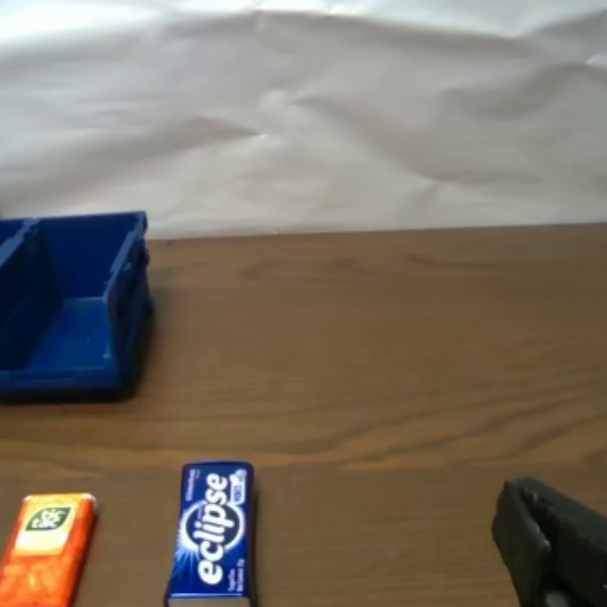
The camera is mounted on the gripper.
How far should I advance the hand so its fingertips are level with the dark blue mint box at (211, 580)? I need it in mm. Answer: Close to 83 millimeters.
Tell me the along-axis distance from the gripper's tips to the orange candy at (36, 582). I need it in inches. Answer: About 3.4 inches, forward only.
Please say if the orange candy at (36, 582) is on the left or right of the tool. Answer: The answer is left.
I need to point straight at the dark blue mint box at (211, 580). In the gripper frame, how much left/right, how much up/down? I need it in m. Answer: It's 0.016 meters to the left and 0.146 meters down.
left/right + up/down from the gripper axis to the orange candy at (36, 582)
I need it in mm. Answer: The sideways and vertical offset from the gripper's axis to the orange candy at (36, 582) is 97 millimeters to the left and 154 millimeters down.
